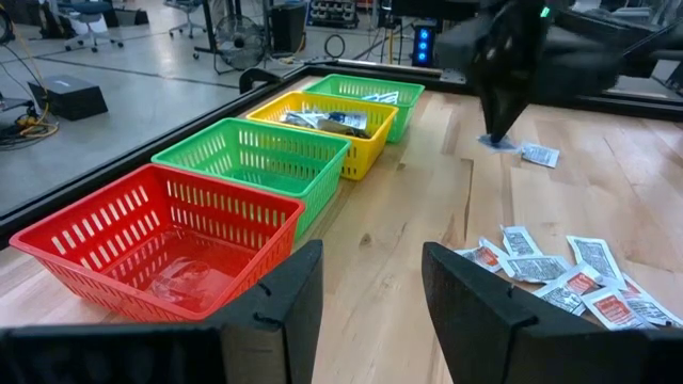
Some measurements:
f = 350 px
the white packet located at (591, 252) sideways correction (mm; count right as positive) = 218
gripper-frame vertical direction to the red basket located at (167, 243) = down
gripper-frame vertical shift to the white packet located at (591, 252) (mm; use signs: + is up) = -102
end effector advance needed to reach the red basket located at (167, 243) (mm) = 180
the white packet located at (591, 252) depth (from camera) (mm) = 317
